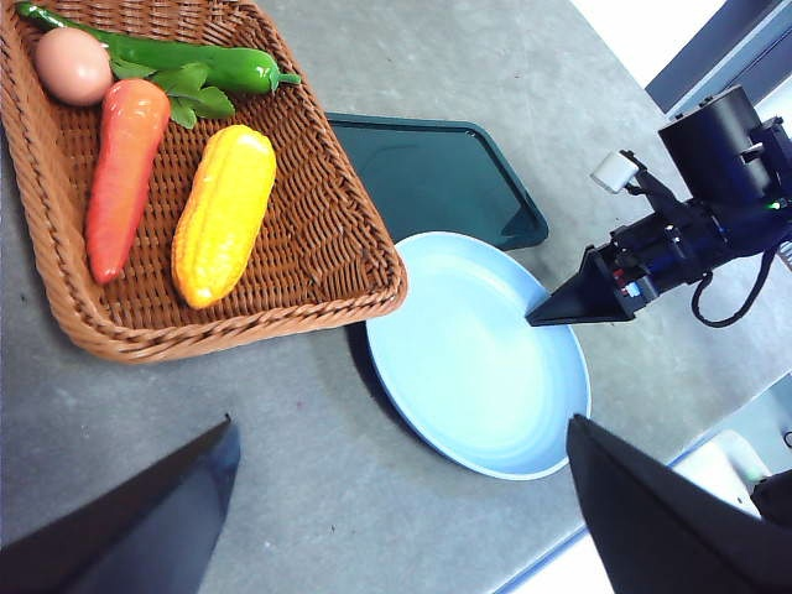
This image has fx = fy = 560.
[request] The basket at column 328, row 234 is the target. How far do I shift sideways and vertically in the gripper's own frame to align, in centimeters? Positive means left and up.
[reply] [+5.5, -2.4]
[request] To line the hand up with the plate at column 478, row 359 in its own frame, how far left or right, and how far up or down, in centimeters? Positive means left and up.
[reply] [-5.6, -12.9]
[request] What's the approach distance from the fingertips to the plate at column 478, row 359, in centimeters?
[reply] 29.2
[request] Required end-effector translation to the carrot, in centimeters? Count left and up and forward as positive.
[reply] [+16.2, +2.5, +22.4]
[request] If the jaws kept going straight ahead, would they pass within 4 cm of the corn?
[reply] no
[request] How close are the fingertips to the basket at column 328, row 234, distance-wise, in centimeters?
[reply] 28.2
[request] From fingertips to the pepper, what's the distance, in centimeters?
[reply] 36.6
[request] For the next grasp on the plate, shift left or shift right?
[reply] right
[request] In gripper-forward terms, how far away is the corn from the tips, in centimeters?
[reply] 21.7
